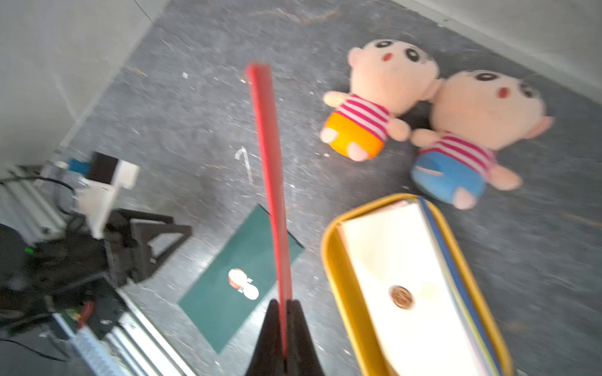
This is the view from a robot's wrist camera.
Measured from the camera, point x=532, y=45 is 37.0 centimetres away.
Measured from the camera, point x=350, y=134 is 30.8 centimetres away.
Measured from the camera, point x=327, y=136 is 32.6 centimetres away.
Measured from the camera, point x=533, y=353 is 31.8 centimetres away.
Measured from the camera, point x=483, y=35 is 38.8 centimetres away.
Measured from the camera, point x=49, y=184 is 41.8 centimetres away.
